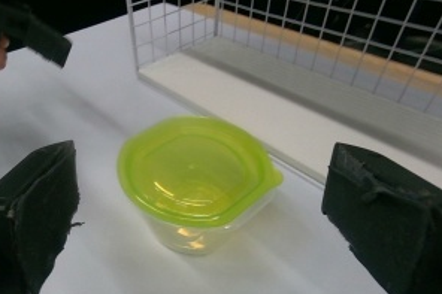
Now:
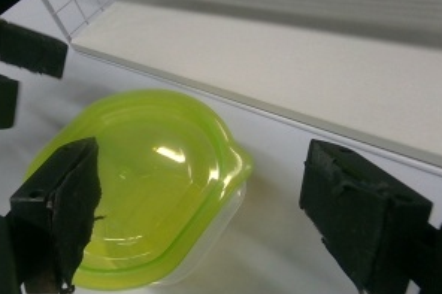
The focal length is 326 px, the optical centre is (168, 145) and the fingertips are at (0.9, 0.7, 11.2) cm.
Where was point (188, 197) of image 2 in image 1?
[230, 194]
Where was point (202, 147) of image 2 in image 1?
[248, 163]
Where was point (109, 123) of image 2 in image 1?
[187, 132]
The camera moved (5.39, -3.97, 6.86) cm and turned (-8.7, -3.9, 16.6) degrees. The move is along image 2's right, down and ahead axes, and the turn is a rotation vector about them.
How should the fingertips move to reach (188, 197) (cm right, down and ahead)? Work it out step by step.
In image 1: (230, 194)
Lens distortion: small
With the camera's turn undone = (230, 194) rotated by (8.7, 3.9, -16.6) degrees = (257, 122)
Shift in y = 122 − 197 = -75 px
Pixels from centre = 122 − 145 = -23 px
Depth = (focal length × move down − pixels from centre × move ahead) / shift = (326 × (-3.97) − (-23) × 6.86) / (-75) = (-1294.22 − (-157.78)) / (-75) = -1136.44 / (-75) = 15.2 cm
Right of the camera = (x − centre x) × depth / focal length = (188 − 168) × 15.2 / 326 = 0.9 cm
Down from the camera = (y − centre y) × depth / focal length = (197 − 145) × 15.2 / 326 = 2.4 cm
From the fingertips = (right, down, depth) − fingertips = (0.9, 2.4, 15.2) − (0.9, 0.7, 11.2) = (0.0, 1.7, 4.0) cm
Would closing now pinch that exact spot? no
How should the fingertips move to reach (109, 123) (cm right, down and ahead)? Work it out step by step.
In image 1: (187, 132)
Lens distortion: small
With the camera's turn undone = (187, 132) rotated by (8.7, 3.9, -16.6) degrees = (198, 74)
Shift in x = 198 − 109 = 89 px
Pixels from centre = 198 − 168 = 30 px
Depth = (focal length × move right − pixels from centre × move ahead) / shift = (326 × 5.39 − 30 × 6.86) / 89 = (1757.14 − 205.8) / 89 = 1551.34 / 89 = 17.4 cm
Right of the camera = (x − centre x) × depth / focal length = (109 − 168) × 17.4 / 326 = -3.1 cm
Down from the camera = (y − centre y) × depth / focal length = (123 − 145) × 17.4 / 326 = -1.2 cm
From the fingertips = (right, down, depth) − fingertips = (-3.1, -1.2, 17.4) − (0.9, 0.7, 11.2) = (-4.0, -1.9, 6.2) cm
Would closing now pinch that exact spot? no
